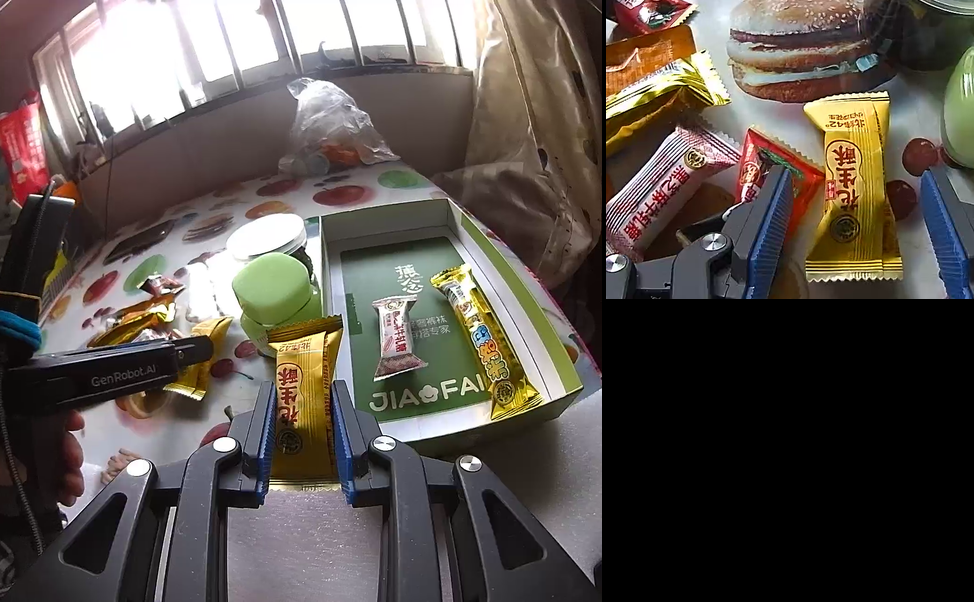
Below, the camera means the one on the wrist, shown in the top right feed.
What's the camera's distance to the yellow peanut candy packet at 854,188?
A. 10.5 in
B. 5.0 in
B.
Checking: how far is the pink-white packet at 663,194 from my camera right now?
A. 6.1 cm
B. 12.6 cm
B.
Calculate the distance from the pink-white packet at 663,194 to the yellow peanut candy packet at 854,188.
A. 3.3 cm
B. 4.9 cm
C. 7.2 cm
C.
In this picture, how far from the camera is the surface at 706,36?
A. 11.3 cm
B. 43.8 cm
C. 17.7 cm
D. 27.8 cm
C.
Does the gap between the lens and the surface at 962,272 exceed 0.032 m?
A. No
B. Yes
B.
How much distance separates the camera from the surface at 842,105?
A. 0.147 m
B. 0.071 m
A.
